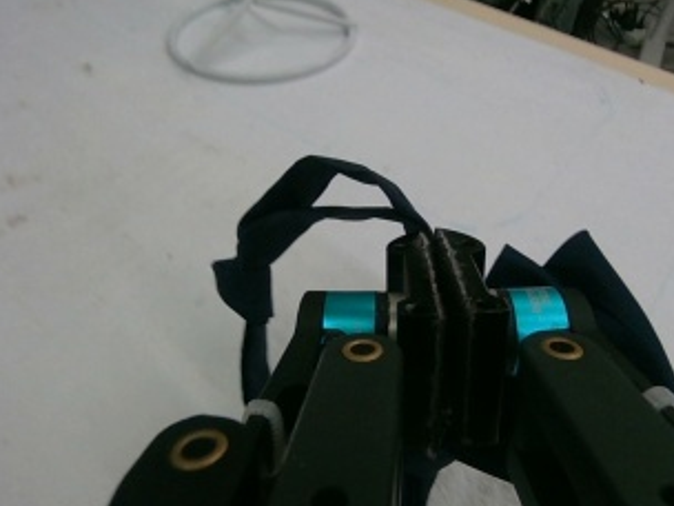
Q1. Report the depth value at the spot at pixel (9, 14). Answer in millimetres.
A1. Roughly 402 mm from the viewpoint.

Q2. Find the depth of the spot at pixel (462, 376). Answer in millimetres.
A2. I'd say 79 mm.

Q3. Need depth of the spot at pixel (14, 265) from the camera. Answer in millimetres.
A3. That's 232 mm.

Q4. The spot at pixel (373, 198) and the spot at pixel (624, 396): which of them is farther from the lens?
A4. The spot at pixel (373, 198), I'd say.

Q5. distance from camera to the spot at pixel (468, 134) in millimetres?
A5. The camera is 284 mm from the spot at pixel (468, 134).

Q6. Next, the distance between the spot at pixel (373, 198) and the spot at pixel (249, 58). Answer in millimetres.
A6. I get 167 mm.

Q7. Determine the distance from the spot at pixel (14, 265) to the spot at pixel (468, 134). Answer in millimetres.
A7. Close to 244 mm.

